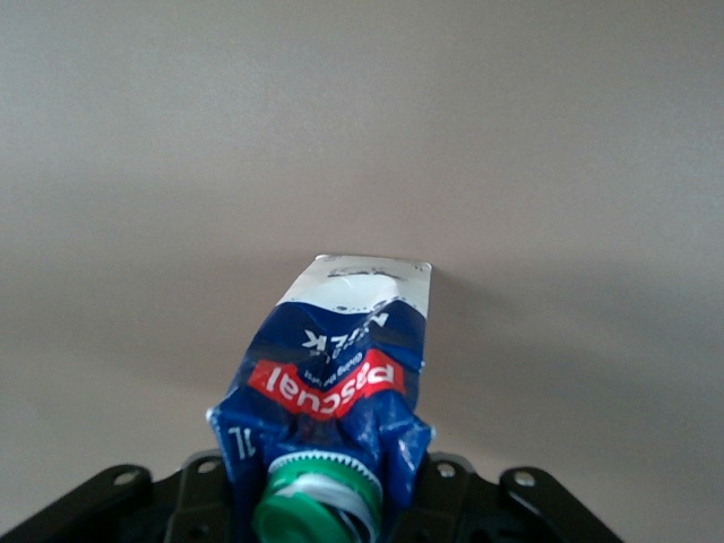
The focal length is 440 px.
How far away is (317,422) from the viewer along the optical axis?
0.12 metres

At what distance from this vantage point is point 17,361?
34.7 cm

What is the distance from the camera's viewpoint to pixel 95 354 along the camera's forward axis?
0.33 metres

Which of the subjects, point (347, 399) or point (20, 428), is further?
point (20, 428)

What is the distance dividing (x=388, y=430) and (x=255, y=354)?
0.155 ft

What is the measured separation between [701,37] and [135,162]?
0.34 meters

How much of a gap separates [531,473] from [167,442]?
0.31 m

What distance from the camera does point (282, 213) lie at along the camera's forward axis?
0.941 feet

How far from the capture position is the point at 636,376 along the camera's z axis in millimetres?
274

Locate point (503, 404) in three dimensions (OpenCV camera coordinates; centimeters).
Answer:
(9.3, 8.8, 29.1)

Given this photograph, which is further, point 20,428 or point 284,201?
point 20,428

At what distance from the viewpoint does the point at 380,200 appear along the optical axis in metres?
0.28

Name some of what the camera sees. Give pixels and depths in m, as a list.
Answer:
- milk carton (339, 373): 0.129 m

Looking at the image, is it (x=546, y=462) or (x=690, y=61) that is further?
(x=546, y=462)

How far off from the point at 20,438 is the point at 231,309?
0.759 feet

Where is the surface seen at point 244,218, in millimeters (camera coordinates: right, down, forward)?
(-80, -36, 292)

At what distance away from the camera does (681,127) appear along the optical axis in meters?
0.24

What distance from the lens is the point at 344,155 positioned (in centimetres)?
27.3
